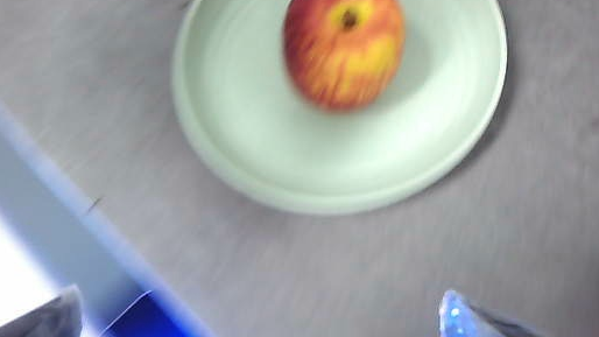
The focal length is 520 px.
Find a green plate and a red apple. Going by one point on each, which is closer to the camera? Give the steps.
Green plate: pixel (232, 126), depth: about 34.9 cm
Red apple: pixel (343, 39), depth: about 27.3 cm
Comparison: 27.3 < 34.9
Answer: red apple
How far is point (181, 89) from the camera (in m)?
0.343
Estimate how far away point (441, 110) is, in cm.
32.2
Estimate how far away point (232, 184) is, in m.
0.338
